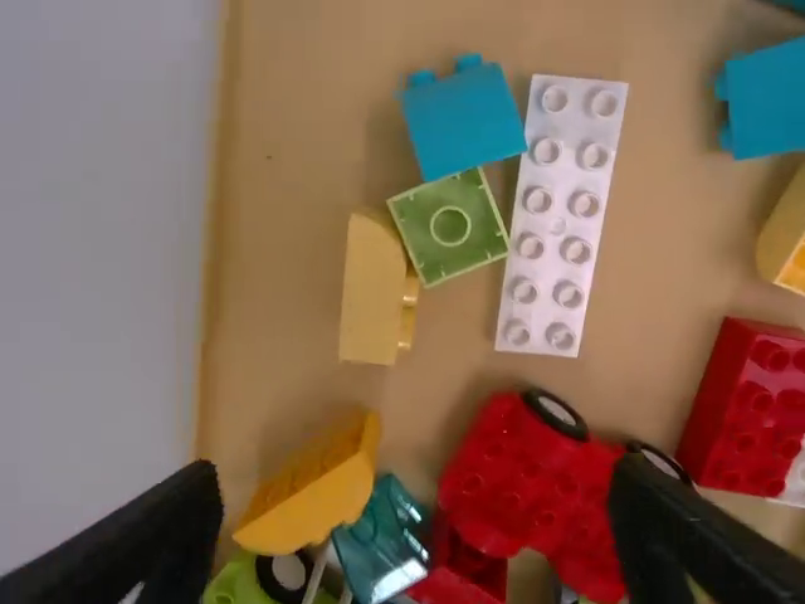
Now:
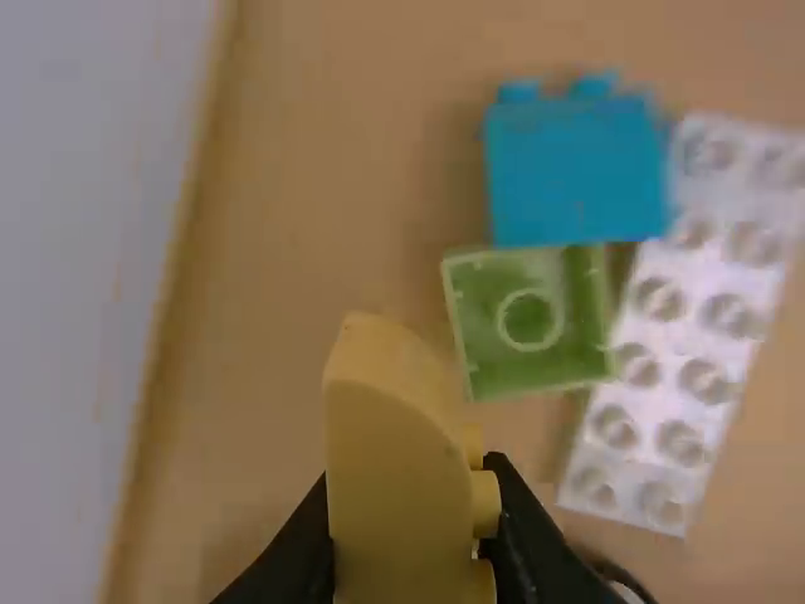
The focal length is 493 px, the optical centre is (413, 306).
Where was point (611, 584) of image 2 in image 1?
[539, 399]
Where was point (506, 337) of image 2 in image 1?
[438, 240]
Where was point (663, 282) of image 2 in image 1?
[535, 188]
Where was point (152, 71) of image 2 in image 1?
[166, 92]
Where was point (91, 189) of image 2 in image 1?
[134, 184]
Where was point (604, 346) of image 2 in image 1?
[501, 232]
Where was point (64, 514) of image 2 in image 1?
[154, 425]
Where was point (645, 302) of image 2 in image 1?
[527, 203]
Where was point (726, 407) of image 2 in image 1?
[589, 263]
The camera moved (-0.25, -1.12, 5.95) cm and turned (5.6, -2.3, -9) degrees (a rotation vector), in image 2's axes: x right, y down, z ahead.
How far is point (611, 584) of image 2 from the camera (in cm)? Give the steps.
In image 1: (539, 399)
Lens distortion: small
Corrected for the turn = (539, 399) rotated by (-5.6, 2.3, 9) degrees = (543, 472)
Shift in y = 472 − 584 = -112 px
Pixels from centre = 472 − 306 = 166 px
Depth = (focal length × move down − pixels from centre × move ahead) ÷ shift = (493 × (-1.12) − 166 × 5.95) ÷ (-112) = (-552.16 − 987.7) ÷ (-112) = -1539.86 ÷ (-112) = 13.7 cm
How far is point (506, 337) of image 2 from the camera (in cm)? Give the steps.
In image 1: (438, 240)
Lens distortion: small
Corrected for the turn = (438, 240) rotated by (-5.6, 2.3, 9) degrees = (464, 294)
Shift in y = 294 − 337 = -43 px
Pixels from centre = 294 − 306 = -12 px
Depth = (focal length × move down − pixels from centre × move ahead) ÷ shift = (493 × (-1.12) − (-12) × 5.95) ÷ (-43) = (-552.16 − (-71.4)) ÷ (-43) = -480.76 ÷ (-43) = 11.2 cm
